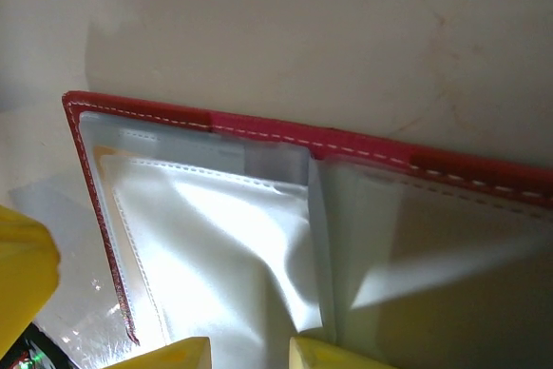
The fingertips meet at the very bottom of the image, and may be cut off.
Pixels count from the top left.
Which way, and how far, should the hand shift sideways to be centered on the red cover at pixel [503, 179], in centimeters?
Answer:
right 3.5
